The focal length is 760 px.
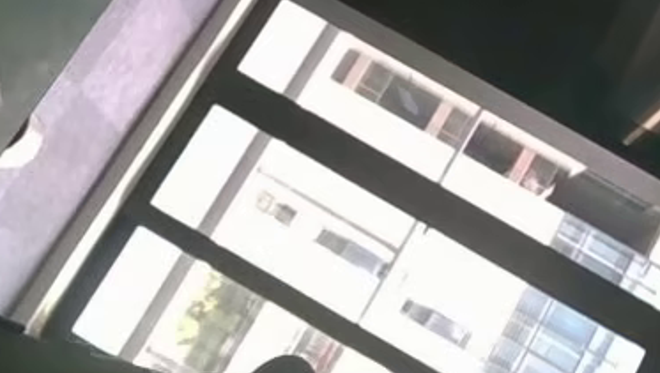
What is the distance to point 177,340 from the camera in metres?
2.592

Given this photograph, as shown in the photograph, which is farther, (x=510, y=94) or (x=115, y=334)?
(x=115, y=334)

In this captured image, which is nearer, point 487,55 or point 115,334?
point 487,55

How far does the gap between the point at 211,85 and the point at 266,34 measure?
0.279 m

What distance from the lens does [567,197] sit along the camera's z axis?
8.857 feet

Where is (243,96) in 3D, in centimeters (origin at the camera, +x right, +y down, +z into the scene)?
(-30.4, -32.2, 280.8)

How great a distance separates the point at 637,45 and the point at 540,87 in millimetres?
57

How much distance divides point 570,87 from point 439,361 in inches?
90.90

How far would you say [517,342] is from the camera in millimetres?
2585

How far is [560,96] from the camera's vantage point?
14.95 inches

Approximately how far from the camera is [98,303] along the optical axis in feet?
8.602

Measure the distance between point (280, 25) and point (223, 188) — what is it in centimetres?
64.4

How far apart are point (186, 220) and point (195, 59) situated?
0.551 meters

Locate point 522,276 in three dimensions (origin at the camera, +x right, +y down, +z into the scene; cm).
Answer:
(68.4, 31.9, 263.0)

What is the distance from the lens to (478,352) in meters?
2.583

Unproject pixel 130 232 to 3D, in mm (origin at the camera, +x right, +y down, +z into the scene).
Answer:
(-674, 160, 2668)

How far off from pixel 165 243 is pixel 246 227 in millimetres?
280

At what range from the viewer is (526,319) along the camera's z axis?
8.531ft

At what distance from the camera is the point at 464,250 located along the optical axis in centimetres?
266.3

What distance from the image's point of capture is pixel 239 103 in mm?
2804
